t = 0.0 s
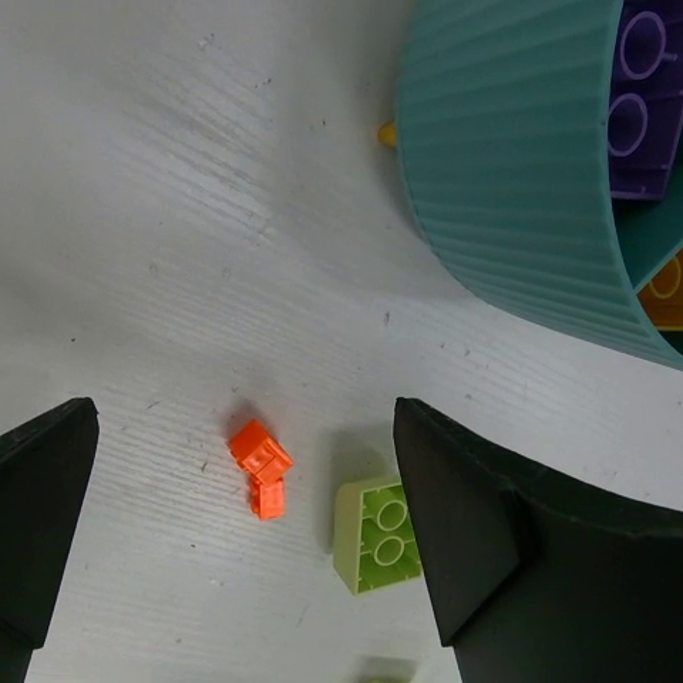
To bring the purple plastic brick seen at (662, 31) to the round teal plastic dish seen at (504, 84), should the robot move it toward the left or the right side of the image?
Left
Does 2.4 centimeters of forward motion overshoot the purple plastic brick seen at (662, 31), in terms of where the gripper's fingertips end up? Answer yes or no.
No
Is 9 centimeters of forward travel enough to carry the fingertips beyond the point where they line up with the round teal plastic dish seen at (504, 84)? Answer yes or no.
Yes
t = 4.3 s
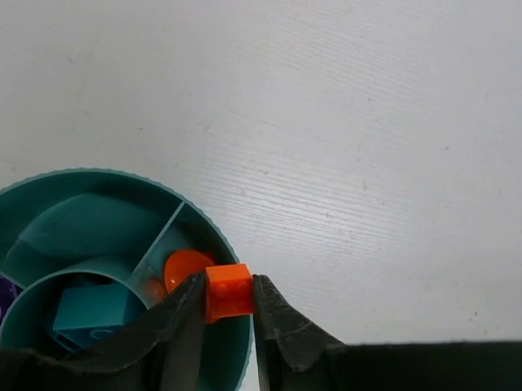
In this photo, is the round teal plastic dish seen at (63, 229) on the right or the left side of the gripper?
Left
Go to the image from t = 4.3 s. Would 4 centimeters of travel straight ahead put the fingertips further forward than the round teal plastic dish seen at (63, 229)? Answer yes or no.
No
